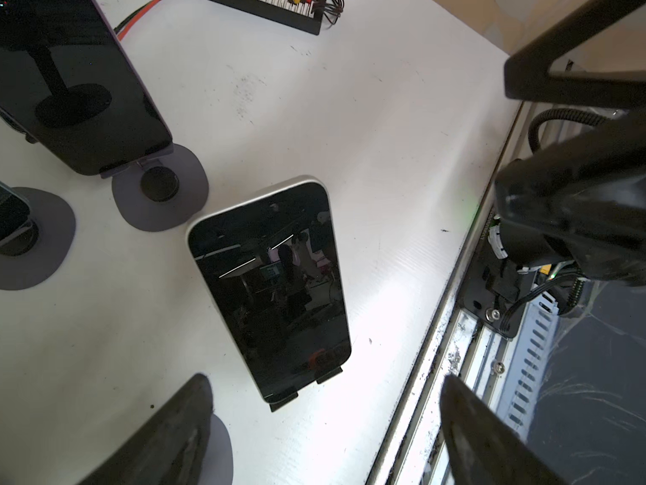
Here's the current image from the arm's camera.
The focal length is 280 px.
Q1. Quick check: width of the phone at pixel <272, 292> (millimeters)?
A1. 68

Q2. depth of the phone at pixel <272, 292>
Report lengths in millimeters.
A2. 158

